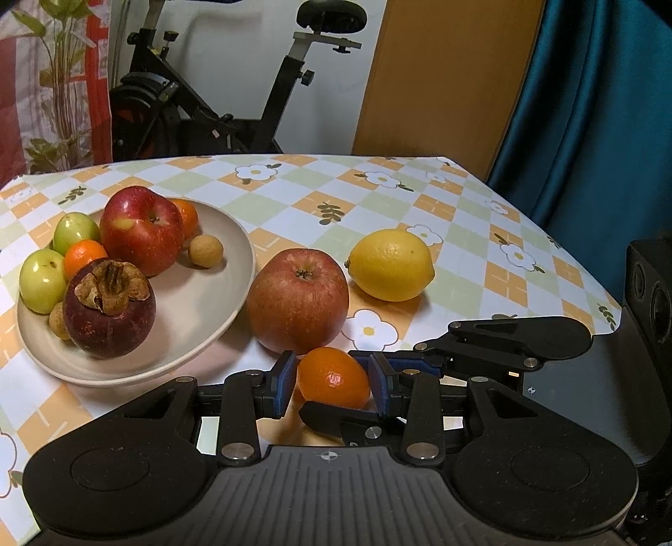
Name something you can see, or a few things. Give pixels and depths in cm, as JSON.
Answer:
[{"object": "plate", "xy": [202, 307], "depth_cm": 20.4}, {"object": "tablecloth", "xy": [378, 198], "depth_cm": 38.4}, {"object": "loose apple", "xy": [297, 299], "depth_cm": 16.6}]

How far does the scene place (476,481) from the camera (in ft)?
0.15

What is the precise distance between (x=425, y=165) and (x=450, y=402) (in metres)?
0.53

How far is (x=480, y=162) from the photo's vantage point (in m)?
0.60

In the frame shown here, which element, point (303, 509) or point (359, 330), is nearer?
point (303, 509)

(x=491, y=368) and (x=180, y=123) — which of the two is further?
(x=180, y=123)

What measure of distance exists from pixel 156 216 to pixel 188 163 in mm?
240

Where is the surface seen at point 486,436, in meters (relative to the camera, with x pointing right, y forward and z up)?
(0.036, 0.060, -0.035)

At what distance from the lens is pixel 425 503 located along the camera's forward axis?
4.4 centimetres

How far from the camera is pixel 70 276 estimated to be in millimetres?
157

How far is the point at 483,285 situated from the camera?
288mm

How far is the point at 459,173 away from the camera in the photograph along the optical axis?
54.6cm

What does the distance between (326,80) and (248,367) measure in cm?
117.4

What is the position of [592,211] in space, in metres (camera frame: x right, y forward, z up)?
(0.449, 0.386, 0.124)

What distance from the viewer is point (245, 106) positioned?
1.10 m

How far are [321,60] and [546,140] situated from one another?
86.0cm

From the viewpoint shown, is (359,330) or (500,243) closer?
(359,330)

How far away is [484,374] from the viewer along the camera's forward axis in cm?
14.0
